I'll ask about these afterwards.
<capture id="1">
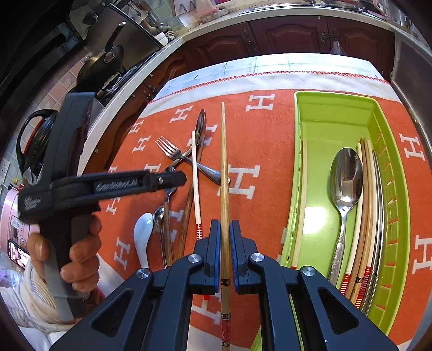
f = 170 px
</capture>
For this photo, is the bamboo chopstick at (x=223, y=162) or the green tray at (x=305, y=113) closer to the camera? bamboo chopstick
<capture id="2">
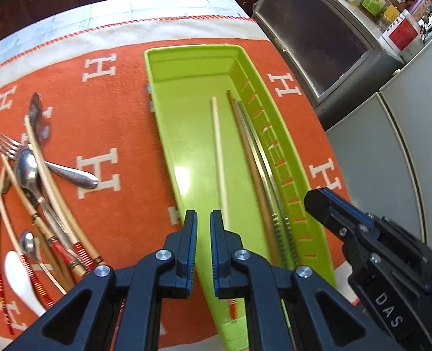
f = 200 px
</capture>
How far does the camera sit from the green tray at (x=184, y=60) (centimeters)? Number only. 20.3
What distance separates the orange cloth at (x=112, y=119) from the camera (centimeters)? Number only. 19.3
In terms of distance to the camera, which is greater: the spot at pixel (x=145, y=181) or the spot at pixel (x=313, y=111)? spot at pixel (x=313, y=111)
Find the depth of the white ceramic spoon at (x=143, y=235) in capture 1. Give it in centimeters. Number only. 20.6
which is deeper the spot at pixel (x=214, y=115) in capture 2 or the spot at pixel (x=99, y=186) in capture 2 spot at pixel (x=214, y=115) in capture 2
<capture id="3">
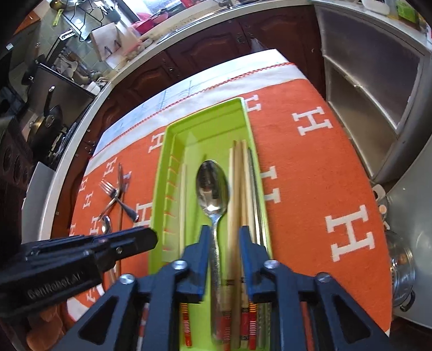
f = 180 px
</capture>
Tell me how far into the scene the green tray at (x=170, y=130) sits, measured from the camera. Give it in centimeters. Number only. 24.9
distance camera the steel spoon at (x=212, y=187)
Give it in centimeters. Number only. 18.4
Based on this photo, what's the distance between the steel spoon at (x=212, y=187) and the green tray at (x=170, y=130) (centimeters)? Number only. 12.1
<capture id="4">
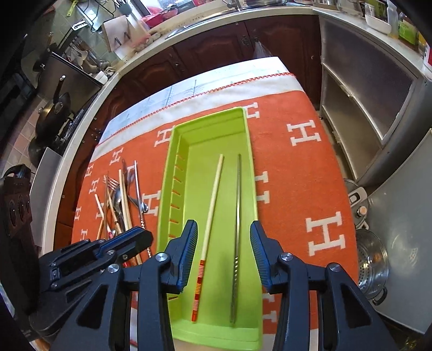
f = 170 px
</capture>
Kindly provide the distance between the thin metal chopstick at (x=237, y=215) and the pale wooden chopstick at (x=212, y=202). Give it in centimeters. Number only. 4.1
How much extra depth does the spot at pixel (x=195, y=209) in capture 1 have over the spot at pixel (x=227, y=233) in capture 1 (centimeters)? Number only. 8.8
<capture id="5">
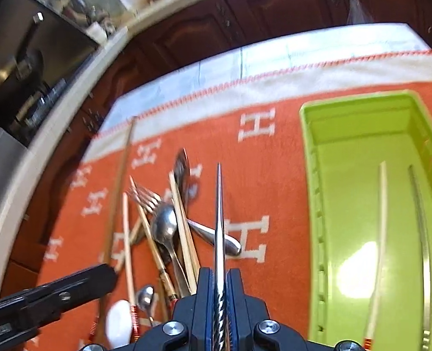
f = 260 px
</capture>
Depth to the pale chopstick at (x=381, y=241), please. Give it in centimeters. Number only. 17.0
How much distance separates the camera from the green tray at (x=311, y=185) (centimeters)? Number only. 17.9
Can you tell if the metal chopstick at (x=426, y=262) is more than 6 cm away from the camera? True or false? True.
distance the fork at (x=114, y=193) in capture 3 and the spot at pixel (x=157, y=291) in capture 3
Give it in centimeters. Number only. 30.9
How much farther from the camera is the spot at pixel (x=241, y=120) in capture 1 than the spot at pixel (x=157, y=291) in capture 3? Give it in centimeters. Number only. 18.9
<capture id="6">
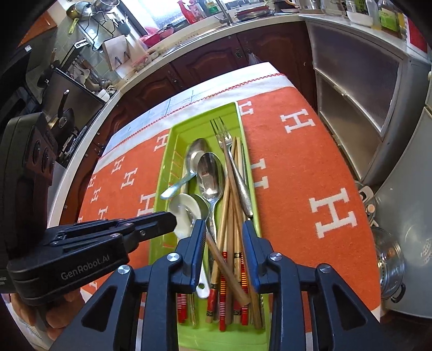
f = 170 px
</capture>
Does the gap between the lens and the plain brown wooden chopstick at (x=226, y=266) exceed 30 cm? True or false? False.
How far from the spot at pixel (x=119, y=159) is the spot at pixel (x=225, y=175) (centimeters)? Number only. 36.5
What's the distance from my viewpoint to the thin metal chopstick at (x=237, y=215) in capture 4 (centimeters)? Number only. 20.1
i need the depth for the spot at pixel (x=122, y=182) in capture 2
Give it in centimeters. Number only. 17.9
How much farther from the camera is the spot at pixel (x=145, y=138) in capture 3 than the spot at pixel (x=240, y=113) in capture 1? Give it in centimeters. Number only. 10.0
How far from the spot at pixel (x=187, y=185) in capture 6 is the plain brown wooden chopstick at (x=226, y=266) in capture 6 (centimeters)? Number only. 12.7
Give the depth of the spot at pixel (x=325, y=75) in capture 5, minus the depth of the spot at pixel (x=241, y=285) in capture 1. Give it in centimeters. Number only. 25.0
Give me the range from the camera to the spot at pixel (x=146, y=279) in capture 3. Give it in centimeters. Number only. 7.1
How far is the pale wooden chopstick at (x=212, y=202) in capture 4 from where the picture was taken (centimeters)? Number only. 22.1
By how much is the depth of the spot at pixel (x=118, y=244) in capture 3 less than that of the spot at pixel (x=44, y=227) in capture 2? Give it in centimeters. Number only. 2.9
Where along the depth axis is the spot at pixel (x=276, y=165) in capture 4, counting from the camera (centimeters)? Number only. 21.7
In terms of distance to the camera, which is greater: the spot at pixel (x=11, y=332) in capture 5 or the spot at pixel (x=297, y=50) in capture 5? spot at pixel (x=297, y=50) in capture 5
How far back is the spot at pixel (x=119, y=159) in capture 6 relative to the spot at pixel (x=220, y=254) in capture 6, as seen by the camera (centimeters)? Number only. 24.9
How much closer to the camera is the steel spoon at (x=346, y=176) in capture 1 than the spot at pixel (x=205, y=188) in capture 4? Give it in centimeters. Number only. 11.0
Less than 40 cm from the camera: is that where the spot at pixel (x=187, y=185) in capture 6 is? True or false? True.
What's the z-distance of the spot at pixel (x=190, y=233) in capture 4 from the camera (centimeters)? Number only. 9.8
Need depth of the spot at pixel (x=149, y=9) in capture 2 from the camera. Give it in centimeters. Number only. 26.8
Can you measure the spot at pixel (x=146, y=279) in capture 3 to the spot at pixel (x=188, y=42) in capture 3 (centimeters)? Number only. 89.9
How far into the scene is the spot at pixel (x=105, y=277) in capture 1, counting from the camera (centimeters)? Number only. 22.3
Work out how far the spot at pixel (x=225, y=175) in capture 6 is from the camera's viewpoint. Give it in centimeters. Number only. 20.7
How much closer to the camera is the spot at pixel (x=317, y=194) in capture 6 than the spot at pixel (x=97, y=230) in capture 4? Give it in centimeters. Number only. 13.5
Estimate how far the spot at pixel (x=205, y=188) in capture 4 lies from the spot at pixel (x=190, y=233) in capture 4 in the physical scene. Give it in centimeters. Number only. 14.3
